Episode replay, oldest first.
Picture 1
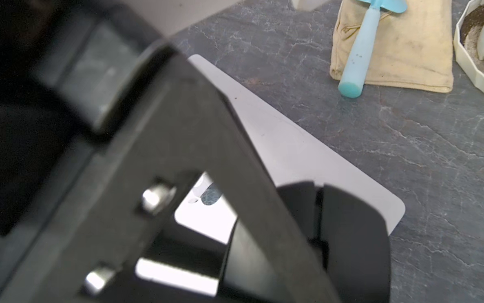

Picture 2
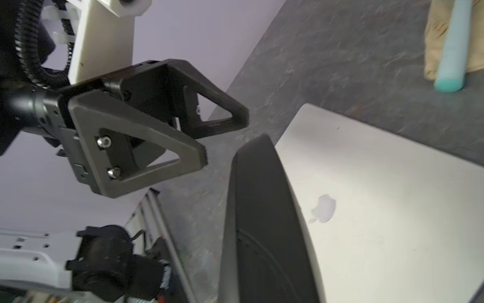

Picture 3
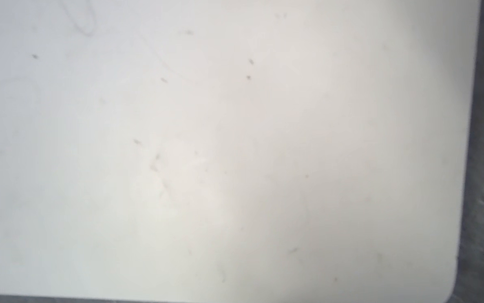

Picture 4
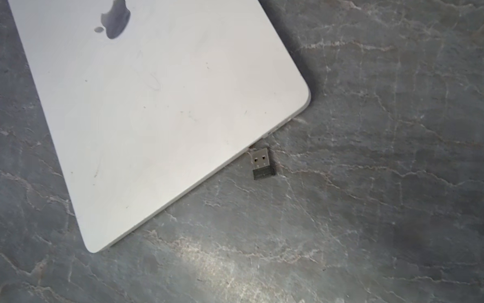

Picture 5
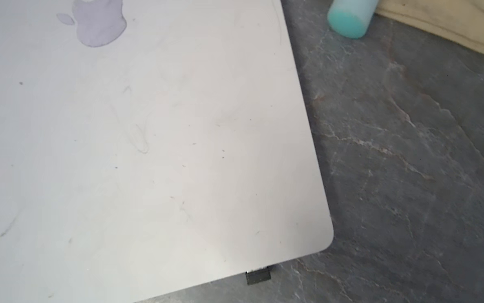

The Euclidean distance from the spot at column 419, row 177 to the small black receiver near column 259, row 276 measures 12 centimetres.
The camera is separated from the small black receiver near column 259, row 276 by 16 centimetres.
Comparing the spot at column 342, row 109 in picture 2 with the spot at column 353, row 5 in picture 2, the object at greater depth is the spot at column 353, row 5 in picture 2.
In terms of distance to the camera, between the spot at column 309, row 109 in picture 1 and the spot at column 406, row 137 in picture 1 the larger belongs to the spot at column 309, row 109 in picture 1.
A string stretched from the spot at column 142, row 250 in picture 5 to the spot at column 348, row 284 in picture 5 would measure 12 centimetres.
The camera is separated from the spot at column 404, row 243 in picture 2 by 22 centimetres.
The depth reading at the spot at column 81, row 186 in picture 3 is 9 centimetres.
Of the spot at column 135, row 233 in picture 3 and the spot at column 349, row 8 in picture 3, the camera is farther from the spot at column 135, row 233 in picture 3.
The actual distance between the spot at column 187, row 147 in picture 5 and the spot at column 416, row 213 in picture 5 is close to 15 centimetres.
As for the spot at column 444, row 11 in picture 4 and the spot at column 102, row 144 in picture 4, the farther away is the spot at column 102, row 144 in picture 4.
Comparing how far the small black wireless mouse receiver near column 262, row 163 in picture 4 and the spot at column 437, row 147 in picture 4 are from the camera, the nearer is the spot at column 437, row 147 in picture 4.
